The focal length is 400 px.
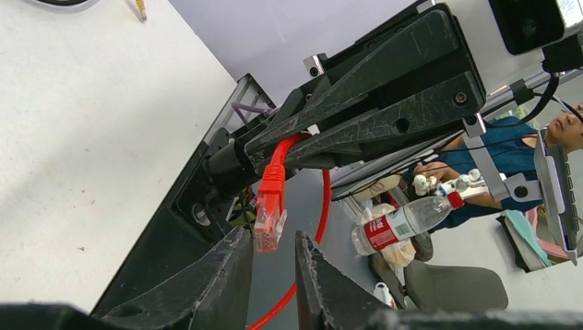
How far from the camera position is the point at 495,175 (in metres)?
0.759

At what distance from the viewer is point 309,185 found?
78.5 cm

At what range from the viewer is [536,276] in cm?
230.8

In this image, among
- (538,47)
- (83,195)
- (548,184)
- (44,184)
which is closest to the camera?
(538,47)

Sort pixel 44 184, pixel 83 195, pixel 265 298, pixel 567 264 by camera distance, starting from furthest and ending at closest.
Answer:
1. pixel 567 264
2. pixel 265 298
3. pixel 83 195
4. pixel 44 184

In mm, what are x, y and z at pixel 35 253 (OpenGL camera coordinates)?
(-205, -71, -309)

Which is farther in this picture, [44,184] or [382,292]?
[382,292]

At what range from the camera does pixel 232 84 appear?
721 millimetres

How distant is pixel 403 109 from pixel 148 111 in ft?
1.237

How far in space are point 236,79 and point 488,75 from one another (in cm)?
61.9

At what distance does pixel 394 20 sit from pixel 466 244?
2.740 metres

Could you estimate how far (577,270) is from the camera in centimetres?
221.6

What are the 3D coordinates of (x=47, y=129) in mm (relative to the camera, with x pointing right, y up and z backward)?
(-230, 33, -373)

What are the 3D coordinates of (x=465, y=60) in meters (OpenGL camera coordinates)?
(0.090, 0.054, -0.212)

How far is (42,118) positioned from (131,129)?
0.334ft

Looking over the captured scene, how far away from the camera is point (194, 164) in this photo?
0.529m

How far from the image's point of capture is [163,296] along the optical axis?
0.082 metres

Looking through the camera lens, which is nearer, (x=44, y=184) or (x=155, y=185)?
(x=44, y=184)

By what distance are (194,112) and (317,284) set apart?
20.70 inches

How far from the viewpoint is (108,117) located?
44.3cm

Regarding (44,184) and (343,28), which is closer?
(44,184)

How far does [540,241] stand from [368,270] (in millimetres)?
2076

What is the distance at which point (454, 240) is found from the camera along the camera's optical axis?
2.716 meters
